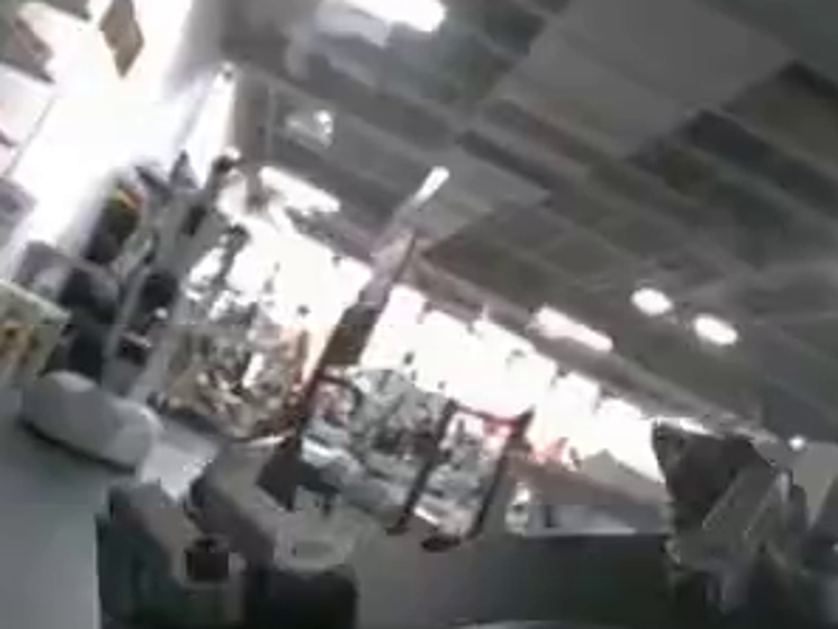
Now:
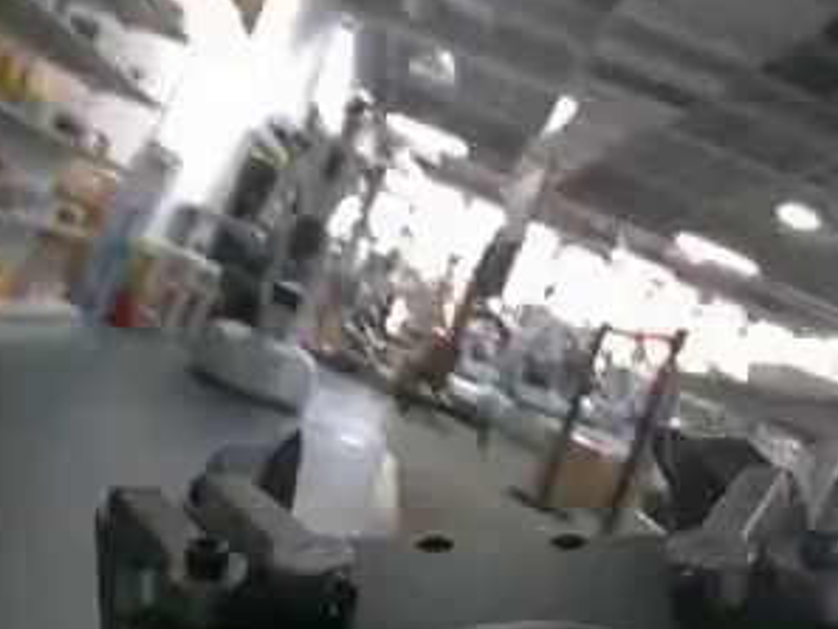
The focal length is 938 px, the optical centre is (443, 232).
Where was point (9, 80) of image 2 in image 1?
out of view
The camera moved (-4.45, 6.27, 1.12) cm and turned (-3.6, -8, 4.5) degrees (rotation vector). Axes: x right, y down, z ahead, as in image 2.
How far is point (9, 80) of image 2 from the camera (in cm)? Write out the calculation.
In image 1: out of view, so can't triangulate
Depth by eye ≈ 306.0 cm
